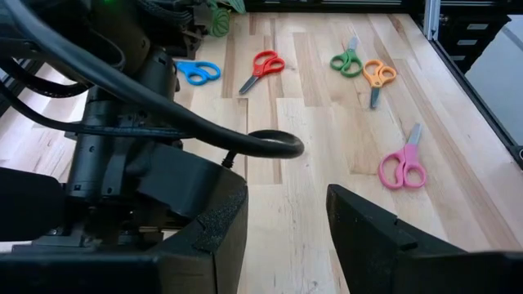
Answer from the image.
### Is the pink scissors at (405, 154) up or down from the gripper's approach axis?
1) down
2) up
1

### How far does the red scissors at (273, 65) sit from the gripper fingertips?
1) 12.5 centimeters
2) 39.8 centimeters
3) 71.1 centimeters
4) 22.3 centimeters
2

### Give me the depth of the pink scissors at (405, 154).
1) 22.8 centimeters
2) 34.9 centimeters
2

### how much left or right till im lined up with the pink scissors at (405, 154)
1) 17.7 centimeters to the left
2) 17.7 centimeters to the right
2

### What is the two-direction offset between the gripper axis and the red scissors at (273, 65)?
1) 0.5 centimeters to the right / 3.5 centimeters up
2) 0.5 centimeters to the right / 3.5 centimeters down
1

